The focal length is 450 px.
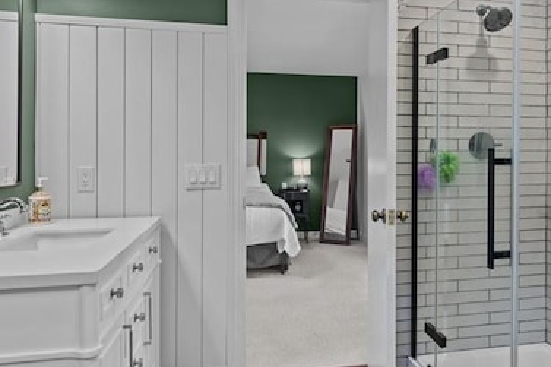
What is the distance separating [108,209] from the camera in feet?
8.07

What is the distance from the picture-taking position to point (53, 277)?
130 centimetres

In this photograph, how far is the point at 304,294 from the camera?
160 inches

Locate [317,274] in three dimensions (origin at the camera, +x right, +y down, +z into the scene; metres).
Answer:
(0.46, 0.95, 4.77)

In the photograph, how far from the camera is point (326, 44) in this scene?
5.61 metres

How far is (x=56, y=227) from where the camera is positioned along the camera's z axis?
216cm

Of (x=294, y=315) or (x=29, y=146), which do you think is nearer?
(x=29, y=146)

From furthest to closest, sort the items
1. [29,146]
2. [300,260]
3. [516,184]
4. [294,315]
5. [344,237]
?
[344,237], [300,260], [294,315], [29,146], [516,184]

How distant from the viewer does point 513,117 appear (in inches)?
73.3

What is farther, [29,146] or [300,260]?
[300,260]

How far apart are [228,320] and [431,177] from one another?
4.56 feet

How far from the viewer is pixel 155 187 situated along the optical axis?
248cm

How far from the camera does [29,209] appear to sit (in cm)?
226

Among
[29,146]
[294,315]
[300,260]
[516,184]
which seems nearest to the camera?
[516,184]

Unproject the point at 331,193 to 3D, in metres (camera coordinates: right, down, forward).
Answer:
(0.88, 0.16, 6.92)

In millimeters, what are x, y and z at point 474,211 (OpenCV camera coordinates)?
(1023, 144, 2218)

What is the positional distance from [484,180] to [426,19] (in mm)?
1097

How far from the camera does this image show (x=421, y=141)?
2572mm

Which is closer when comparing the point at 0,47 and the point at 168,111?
the point at 0,47

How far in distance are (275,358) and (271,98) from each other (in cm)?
492

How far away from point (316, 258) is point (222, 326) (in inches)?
122

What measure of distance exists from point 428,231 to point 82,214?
6.14 ft

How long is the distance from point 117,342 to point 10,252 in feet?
1.60
